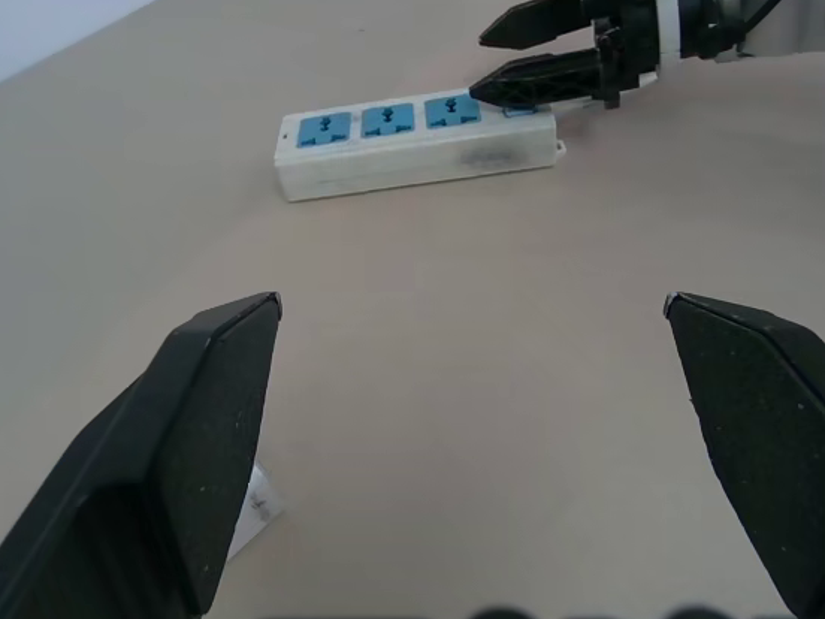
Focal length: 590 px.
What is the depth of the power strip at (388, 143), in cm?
35.8
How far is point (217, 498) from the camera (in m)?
0.07
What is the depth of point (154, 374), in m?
0.07
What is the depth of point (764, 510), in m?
0.08
